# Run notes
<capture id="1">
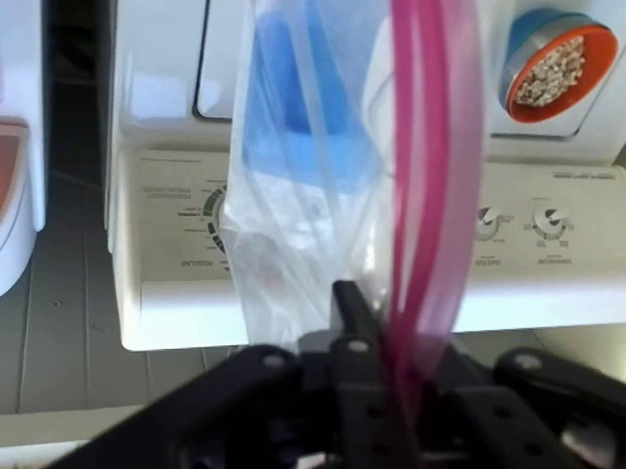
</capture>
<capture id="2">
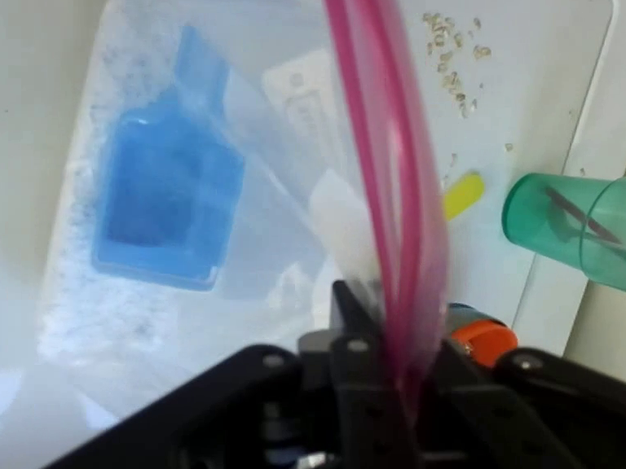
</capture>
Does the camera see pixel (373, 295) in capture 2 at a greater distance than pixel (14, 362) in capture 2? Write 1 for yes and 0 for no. 0
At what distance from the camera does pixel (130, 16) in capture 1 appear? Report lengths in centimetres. 55.5
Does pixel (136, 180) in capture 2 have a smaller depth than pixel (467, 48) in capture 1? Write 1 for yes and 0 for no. 0
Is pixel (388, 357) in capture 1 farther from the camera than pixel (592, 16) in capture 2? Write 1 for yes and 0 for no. 0
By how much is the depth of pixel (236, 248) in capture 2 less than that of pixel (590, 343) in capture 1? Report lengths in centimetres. 55.6
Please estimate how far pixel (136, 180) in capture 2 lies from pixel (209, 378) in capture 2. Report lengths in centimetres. 25.3
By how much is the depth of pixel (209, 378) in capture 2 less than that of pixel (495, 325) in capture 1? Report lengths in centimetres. 63.4
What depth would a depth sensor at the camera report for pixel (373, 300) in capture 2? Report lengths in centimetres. 15.0
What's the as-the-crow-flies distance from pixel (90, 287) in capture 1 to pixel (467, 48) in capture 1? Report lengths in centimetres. 78.9
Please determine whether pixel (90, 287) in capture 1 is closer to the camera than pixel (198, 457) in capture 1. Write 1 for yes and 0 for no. 0
